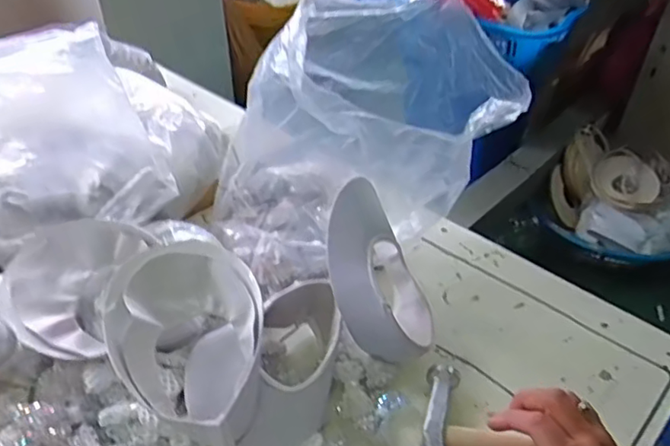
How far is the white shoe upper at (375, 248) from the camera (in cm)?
53.6
